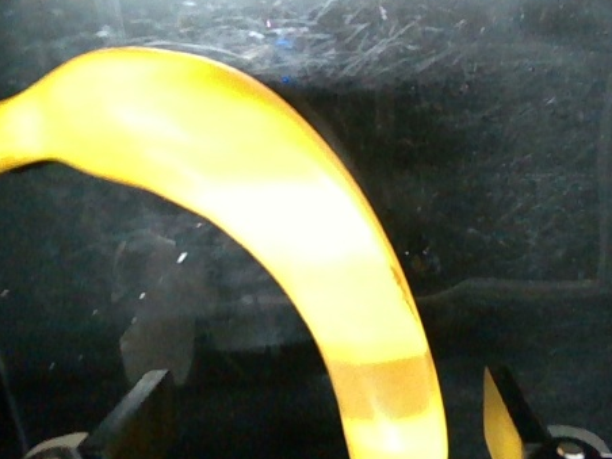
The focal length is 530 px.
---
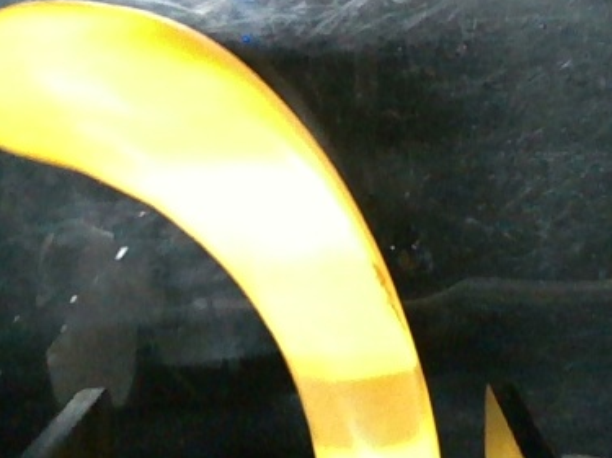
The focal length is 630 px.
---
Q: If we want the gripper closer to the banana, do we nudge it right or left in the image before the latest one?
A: left
